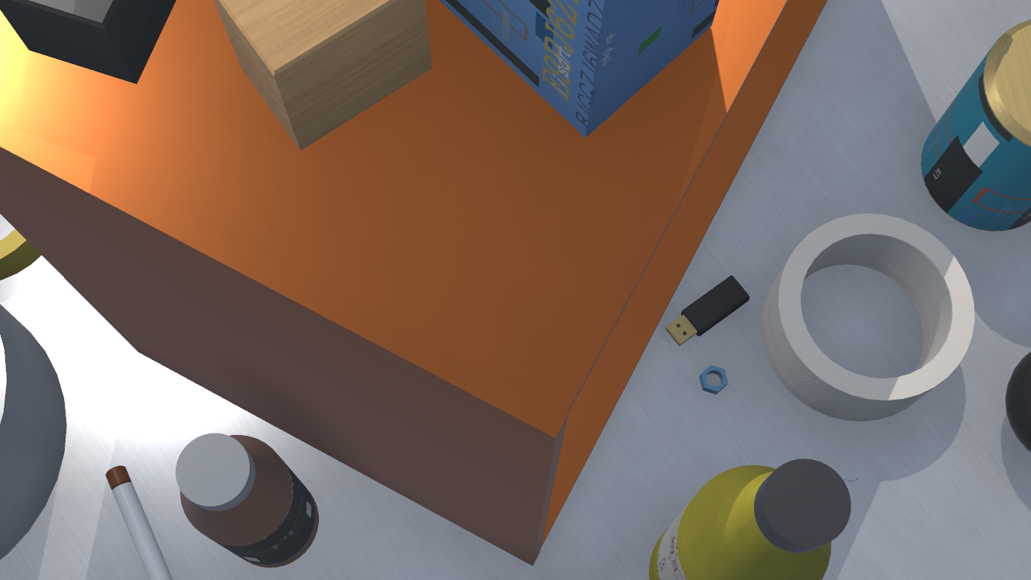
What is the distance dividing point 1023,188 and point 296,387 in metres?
0.380

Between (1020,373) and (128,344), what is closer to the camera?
(1020,373)

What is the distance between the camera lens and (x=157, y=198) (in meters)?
0.390

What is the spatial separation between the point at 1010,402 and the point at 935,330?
0.053 metres

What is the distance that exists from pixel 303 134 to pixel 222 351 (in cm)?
18.1

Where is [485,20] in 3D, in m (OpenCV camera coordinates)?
(-0.009, -0.079, 0.391)

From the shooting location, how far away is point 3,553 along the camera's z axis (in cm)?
66.6

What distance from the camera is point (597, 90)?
14.58 inches

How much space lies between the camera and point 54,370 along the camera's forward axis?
697mm

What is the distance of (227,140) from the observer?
0.396 metres

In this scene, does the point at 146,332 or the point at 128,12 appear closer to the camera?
the point at 128,12

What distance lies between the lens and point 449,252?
38.5cm

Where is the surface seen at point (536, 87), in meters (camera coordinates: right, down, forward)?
(0.006, -0.061, 0.398)

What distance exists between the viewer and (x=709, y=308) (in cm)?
70.4

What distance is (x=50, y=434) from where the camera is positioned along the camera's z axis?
2.180 feet

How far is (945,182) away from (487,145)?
1.289ft

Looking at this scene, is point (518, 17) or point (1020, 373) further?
point (1020, 373)

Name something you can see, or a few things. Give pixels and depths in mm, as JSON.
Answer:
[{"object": "bottle", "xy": [756, 525], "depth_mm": 470}, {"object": "plug", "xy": [708, 310], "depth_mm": 704}]
